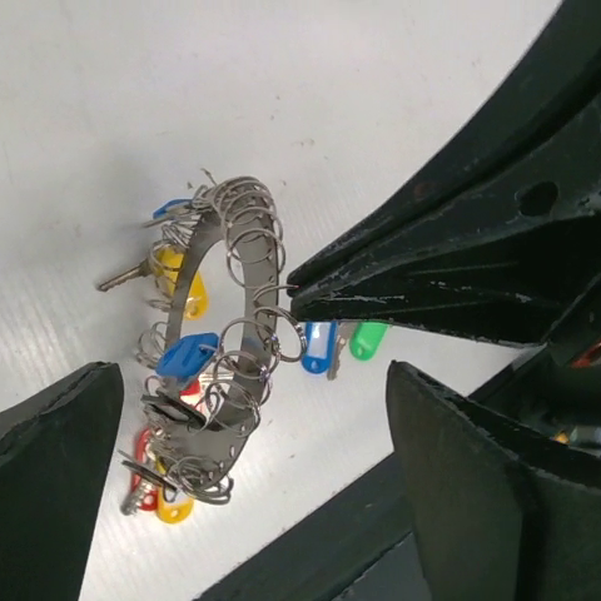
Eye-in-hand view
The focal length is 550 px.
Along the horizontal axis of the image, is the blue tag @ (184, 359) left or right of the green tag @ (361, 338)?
left
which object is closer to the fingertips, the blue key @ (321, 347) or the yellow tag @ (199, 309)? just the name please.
yellow tag
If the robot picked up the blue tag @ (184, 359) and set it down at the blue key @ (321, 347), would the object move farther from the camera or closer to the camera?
farther
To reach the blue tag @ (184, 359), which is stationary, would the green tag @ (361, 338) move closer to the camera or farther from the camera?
closer
